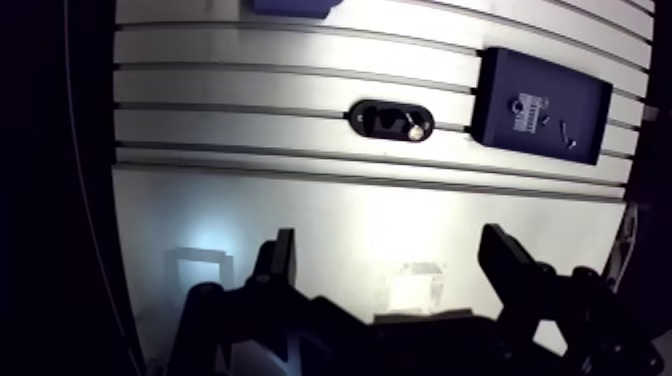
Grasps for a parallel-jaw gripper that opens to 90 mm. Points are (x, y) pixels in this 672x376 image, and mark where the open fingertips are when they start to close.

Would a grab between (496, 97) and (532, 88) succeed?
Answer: No

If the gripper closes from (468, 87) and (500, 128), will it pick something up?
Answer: Yes

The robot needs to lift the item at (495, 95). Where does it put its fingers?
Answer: [[465, 92], [506, 97]]

